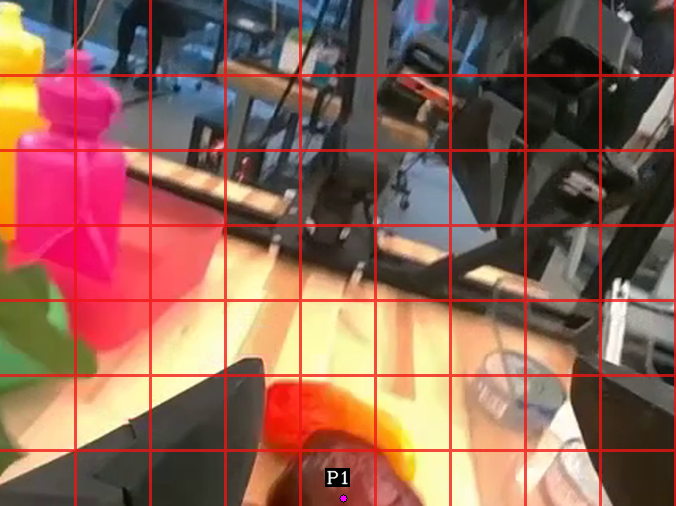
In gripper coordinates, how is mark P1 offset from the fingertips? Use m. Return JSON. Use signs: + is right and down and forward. {"right_m": -0.030, "down_m": 0.147, "forward_m": 0.126}
